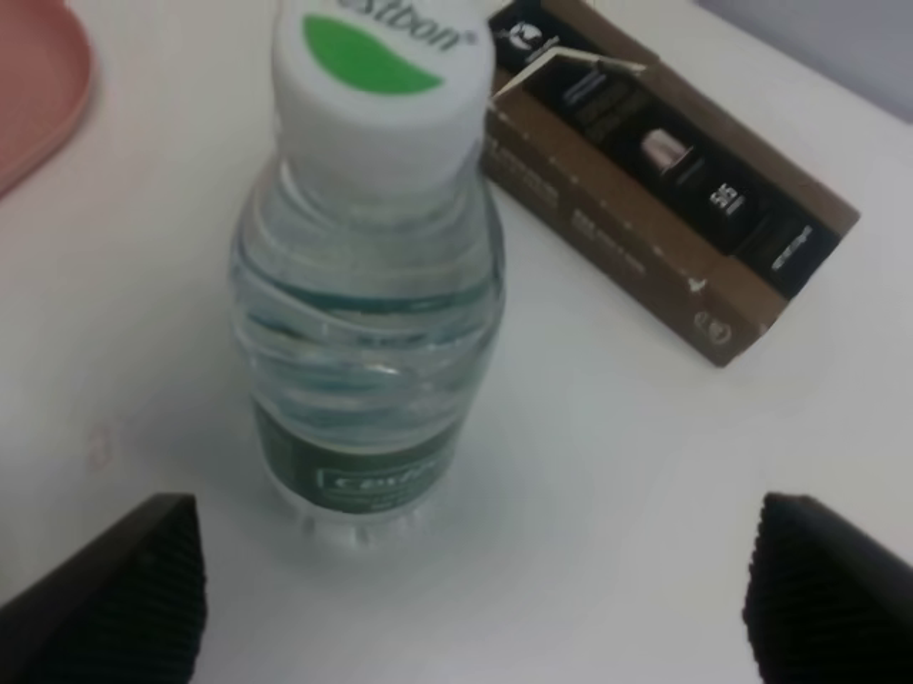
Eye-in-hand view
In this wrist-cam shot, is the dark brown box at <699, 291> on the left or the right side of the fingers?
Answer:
Right
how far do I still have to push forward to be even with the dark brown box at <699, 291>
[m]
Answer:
0.174 metres
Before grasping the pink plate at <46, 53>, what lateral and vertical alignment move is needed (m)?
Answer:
Left by 0.157 metres and up by 0.052 metres
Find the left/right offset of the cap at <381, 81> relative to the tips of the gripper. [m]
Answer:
Left by 0.015 metres
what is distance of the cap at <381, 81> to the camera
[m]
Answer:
0.121 metres
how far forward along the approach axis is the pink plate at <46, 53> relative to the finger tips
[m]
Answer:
0.248 metres
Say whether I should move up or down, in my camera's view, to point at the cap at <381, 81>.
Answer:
Up
